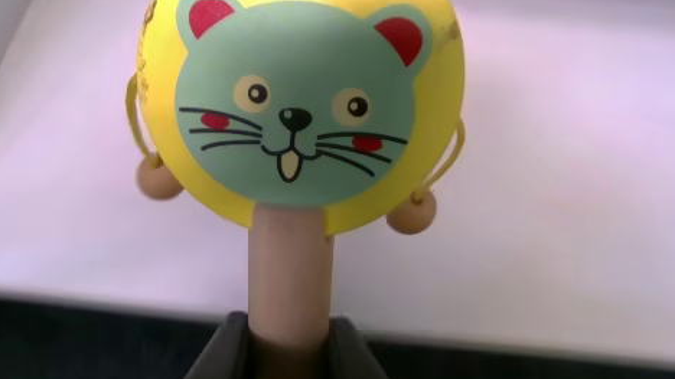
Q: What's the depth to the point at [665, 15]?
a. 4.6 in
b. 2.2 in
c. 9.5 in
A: c
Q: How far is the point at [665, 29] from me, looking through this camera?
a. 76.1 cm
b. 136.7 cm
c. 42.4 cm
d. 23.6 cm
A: d
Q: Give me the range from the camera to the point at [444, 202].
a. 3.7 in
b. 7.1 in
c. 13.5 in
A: b
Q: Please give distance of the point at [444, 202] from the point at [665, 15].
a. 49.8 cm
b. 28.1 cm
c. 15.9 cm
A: c
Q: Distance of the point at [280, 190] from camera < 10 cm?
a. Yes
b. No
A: a
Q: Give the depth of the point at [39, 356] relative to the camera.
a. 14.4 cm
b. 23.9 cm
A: a
